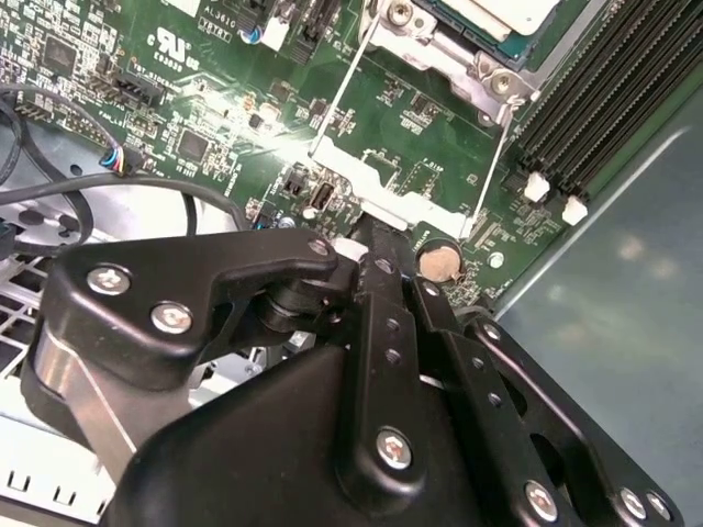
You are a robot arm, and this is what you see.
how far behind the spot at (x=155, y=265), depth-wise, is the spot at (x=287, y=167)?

roughly 11.2 cm

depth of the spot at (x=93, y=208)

roughly 22.0 cm

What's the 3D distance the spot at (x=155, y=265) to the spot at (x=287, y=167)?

roughly 12.0 cm

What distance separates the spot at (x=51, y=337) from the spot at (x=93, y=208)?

roughly 17.8 cm

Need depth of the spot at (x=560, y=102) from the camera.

roughly 16.9 cm

